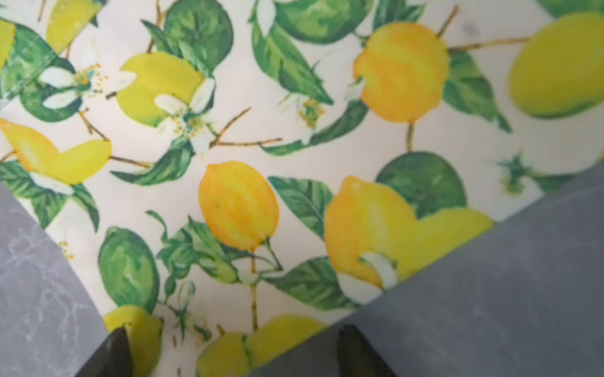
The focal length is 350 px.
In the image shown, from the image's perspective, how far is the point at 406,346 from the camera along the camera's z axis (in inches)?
4.22

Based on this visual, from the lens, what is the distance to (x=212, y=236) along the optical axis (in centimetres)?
9.4

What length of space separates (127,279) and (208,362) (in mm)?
33

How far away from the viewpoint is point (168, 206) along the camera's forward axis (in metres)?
0.09

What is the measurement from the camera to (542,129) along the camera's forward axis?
9.3cm

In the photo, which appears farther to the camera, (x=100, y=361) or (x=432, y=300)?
(x=432, y=300)

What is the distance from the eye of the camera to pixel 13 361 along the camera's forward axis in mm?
104

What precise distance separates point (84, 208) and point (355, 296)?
8.0 cm

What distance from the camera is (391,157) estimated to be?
92 millimetres

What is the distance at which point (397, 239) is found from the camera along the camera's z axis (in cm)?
9.7

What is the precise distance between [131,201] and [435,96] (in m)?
0.08

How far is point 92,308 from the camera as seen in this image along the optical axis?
0.10 meters

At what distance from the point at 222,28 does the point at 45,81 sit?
5.3cm

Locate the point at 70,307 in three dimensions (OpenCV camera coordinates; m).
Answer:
(-0.073, 0.035, 0.102)

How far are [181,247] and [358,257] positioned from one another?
4.8cm

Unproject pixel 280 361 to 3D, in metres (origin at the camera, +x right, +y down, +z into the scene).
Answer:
(-0.007, 0.046, 0.107)

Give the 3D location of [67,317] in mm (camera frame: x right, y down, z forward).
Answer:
(-74, 38, 103)

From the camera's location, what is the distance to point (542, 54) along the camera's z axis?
0.292ft

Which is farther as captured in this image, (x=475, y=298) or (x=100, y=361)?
(x=475, y=298)

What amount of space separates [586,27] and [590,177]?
0.04 metres

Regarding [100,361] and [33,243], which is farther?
[33,243]
